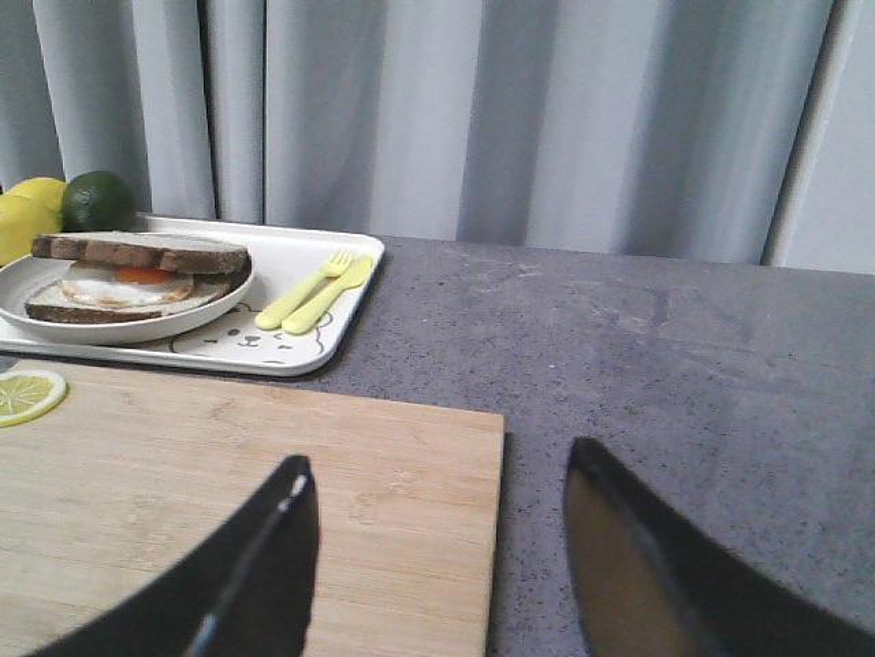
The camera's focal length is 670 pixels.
What lateral correction lines the TCP up with the tray seen at x=229, y=342? I need it in cm. Reply in plain English. Answer: 16.0 cm left, approximately.
how far do I still have to push forward to be even with the tray seen at x=229, y=342
I need it in cm. Reply in plain English. Answer: 37.2 cm in the pointing direction.
